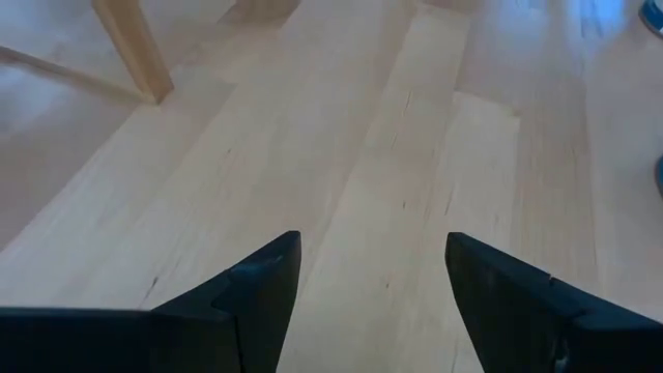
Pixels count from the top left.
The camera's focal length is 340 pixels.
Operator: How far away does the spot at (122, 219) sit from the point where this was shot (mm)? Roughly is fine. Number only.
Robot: 168
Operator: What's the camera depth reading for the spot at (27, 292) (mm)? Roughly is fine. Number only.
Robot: 147
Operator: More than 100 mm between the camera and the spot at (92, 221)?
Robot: yep
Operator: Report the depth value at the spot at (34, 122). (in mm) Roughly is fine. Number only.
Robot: 194
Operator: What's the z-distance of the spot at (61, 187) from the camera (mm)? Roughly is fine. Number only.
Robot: 175
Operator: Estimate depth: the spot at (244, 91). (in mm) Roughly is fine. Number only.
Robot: 219
